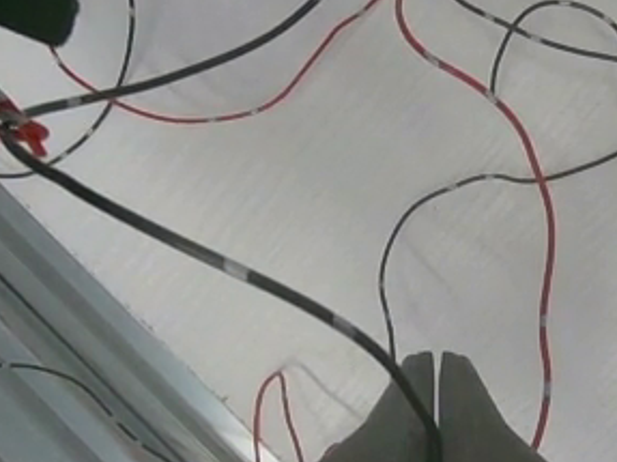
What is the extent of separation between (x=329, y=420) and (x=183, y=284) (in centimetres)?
7.2

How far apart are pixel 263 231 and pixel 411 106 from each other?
2.67 inches

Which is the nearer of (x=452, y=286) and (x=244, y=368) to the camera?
(x=452, y=286)

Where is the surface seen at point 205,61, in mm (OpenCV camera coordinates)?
(-34, -59, 311)

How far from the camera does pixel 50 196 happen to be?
1.087ft

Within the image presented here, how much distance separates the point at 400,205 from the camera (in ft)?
0.95

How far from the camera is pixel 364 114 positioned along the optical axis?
0.29m

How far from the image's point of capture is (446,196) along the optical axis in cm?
28.6

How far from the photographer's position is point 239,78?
0.31m

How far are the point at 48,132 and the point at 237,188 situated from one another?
0.07m

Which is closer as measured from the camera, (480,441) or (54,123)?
(480,441)

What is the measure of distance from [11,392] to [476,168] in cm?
19.4

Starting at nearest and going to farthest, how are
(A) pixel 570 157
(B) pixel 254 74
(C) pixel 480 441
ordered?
(C) pixel 480 441, (A) pixel 570 157, (B) pixel 254 74

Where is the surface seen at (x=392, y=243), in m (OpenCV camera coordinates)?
(0.030, 0.004, 0.292)

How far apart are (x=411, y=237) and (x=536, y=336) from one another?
54 mm

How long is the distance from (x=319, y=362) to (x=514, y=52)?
12.5cm

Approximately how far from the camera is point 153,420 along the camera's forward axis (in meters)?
0.32

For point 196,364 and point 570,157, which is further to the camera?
point 196,364

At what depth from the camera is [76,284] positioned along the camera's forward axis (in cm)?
32.9

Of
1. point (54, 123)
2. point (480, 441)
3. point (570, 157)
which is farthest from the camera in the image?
point (54, 123)

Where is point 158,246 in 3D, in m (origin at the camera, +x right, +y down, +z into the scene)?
(-0.052, 0.005, 0.318)

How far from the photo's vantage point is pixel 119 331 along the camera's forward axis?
32.4 cm

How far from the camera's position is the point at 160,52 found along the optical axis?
31.6 centimetres
